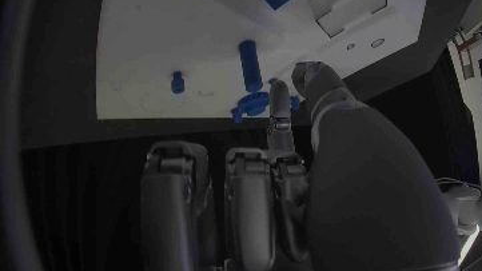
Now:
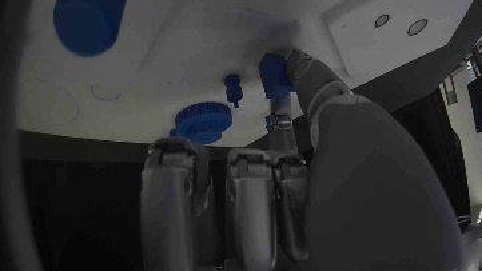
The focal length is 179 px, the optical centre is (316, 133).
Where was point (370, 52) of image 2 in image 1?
[351, 58]
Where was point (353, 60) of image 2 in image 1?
[341, 64]
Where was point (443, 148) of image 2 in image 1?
[455, 123]
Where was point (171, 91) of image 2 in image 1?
[240, 88]
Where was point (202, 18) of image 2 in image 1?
[262, 59]
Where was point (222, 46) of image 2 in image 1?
[270, 67]
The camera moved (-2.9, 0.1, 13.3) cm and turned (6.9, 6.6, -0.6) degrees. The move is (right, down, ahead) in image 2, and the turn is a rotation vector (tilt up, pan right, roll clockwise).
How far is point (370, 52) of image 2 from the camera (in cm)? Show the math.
Same point in image 1: (351, 58)
Lens distortion: too large to triangulate
Estimated depth ≈ 16.9 cm
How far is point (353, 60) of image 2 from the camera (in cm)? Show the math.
Same point in image 1: (341, 64)
Lens distortion: too large to triangulate
Estimated depth ≈ 17.3 cm
